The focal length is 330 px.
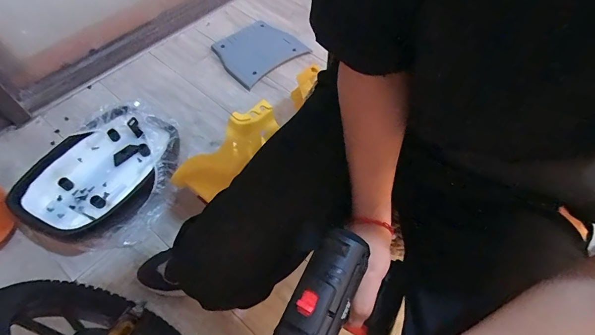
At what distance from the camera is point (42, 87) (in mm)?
1047

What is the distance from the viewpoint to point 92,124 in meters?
0.876

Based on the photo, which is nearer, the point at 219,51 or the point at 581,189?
the point at 581,189

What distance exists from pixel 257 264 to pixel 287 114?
2.699 feet

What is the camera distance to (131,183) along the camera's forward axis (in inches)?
32.00

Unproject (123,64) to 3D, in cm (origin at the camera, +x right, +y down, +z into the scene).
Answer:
(-59.8, -35.3, 113.8)

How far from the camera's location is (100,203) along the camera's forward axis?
2.539 feet

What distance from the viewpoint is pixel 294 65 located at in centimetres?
118.2

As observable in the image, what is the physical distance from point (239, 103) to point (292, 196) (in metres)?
0.732

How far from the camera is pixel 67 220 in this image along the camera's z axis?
0.748m

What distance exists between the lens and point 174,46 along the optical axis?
1.225 m

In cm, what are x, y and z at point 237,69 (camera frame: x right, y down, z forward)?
(-21.3, -34.8, 117.3)

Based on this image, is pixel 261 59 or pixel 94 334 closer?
pixel 94 334

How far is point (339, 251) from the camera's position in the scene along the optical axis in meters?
0.295

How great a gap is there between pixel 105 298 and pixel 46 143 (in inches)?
23.44

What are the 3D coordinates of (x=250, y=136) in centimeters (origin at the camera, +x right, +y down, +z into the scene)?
(-11.4, -7.5, 80.7)

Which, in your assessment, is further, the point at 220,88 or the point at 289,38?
the point at 289,38

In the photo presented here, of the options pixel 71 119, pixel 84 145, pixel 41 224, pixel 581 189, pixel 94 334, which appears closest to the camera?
pixel 581 189

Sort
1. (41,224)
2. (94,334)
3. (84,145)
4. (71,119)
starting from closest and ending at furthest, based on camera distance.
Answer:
(94,334), (41,224), (84,145), (71,119)

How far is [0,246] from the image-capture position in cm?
77.4

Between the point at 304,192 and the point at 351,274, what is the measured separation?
0.515 ft

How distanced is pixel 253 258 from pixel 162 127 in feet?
1.970

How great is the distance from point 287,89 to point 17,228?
852 mm
